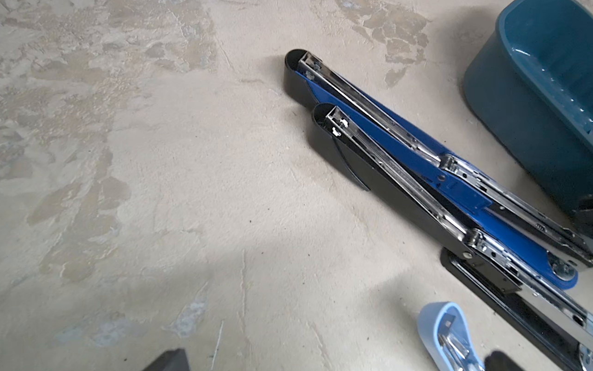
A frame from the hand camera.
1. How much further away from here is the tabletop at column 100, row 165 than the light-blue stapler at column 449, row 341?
3.2 cm.
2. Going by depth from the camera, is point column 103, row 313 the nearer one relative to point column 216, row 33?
Yes.
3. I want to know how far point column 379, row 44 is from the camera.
30.0 cm.
